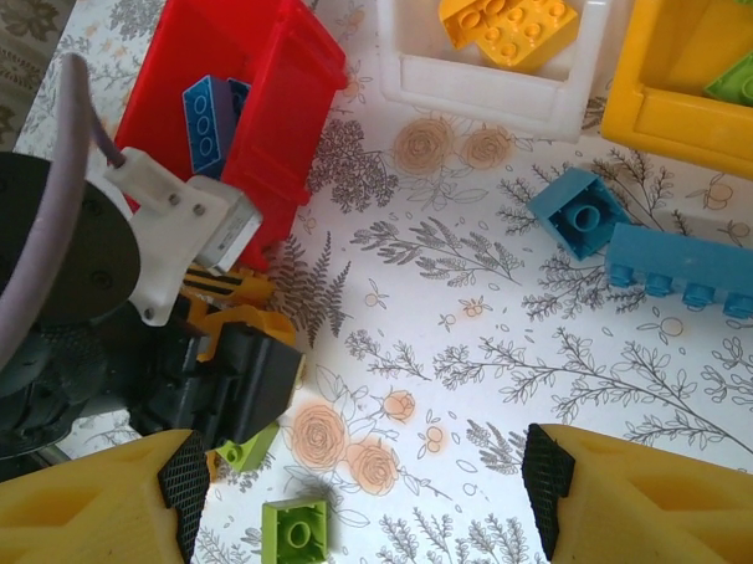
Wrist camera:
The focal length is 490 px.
Input: Sweeping your gaze down the frame from its upper edge, which would you notice first, the green brick at (732, 86) or the green lego at (293, 523)?
Output: the green brick
Input: To stop the green lego at (293, 523) from being pushed sideways into the blue brick at (577, 210), which side of the green lego at (293, 523) should a stopper go on, left or right, as the camera sees it?
Output: right
Input: Would a small rightward step of the gripper, as seen by the wrist camera, shrink its side-to-side gap to the blue brick at (577, 210)?
Output: yes
Input: Which of the gripper's sides, left or right, faces away from the green brick at (732, 86) from the wrist camera's view?
Output: left
Input: Measuring the green brick at (732, 86)'s sideways offset from the gripper along the camera's left-to-right axis, is it negative or positive?
Output: positive
